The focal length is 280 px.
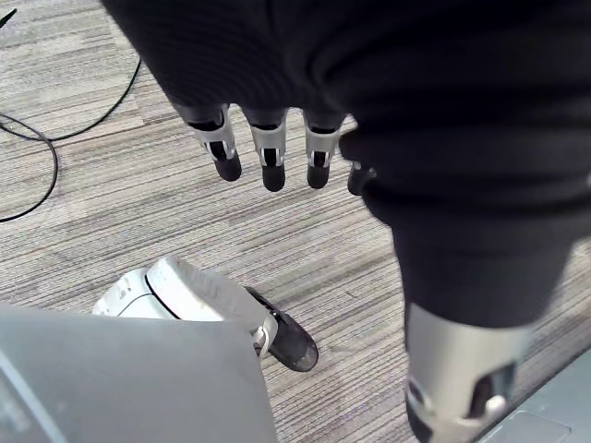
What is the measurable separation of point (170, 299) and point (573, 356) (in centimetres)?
77.9

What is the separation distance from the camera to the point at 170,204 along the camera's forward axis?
520 millimetres

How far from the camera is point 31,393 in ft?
0.255

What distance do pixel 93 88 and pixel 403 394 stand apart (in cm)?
82.9

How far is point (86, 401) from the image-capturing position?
0.087 m

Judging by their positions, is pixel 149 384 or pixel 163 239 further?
pixel 163 239

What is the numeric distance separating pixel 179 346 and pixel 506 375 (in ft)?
0.425

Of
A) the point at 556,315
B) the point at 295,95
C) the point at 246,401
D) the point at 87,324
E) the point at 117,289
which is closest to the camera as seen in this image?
the point at 295,95

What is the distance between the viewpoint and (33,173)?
0.495 m

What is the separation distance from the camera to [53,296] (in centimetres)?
45.0

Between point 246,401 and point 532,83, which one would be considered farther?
point 246,401

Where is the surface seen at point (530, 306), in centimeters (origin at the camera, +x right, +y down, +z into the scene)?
(4.1, 1.4, 5.1)

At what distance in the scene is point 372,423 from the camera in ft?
1.571

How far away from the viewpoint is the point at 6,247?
456 mm

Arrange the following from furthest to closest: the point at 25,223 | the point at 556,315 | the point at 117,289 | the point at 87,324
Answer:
the point at 556,315, the point at 25,223, the point at 117,289, the point at 87,324

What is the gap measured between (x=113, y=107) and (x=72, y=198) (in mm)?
197

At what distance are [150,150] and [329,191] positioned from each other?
0.359m

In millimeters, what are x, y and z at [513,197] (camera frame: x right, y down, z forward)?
(29, -5, 39)

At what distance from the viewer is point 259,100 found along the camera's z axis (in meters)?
0.071

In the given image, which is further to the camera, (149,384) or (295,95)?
(149,384)

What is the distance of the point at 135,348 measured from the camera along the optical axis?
4.51 inches

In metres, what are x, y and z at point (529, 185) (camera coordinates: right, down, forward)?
(0.031, -0.006, 0.038)

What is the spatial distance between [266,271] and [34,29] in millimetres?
698
